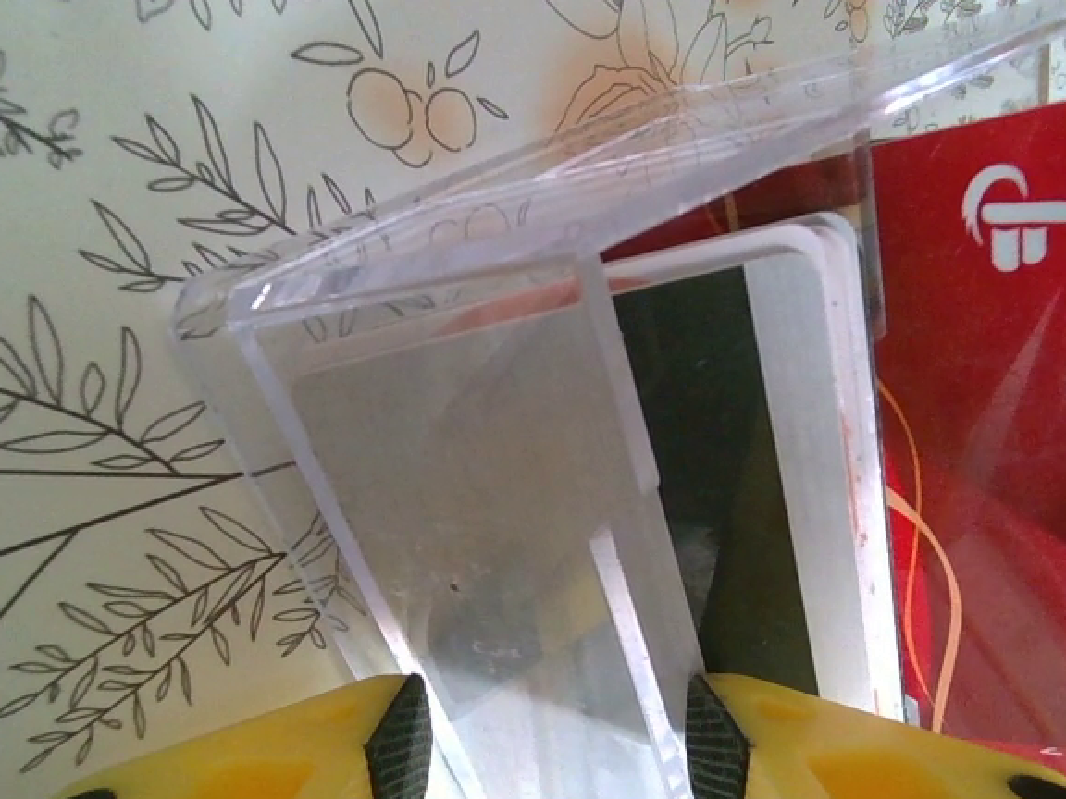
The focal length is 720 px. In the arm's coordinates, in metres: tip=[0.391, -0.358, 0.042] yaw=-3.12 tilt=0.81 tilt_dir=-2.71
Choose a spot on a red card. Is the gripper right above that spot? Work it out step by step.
Red card: at (1033, 385)
Spot straight below the gripper: (558, 706)
Gap right in the picture ≈ 0.036 m
Gap up in the picture ≈ 0.041 m
Picture right, in the arm's axes = (cos(yaw), sin(yaw)) = (cos(-3.12), sin(-3.12)) = (-1.000, -0.022)
Picture up, in the arm's axes = (-sin(yaw), cos(yaw)) = (0.022, -1.000)
Move = gap right * picture right + gap up * picture up = 0.036 * (-1.000, -0.022) + 0.041 * (0.022, -1.000) = (-0.035, -0.042) m
Goal = tip + move = (0.391, -0.358) + (-0.035, -0.042) = (0.356, -0.400) m
Distance to move = sqrt((-0.035)^2 + (-0.042)^2) = 0.055 m
Lined up (within 0.02 m)? 0.055 >= 0.02, so no
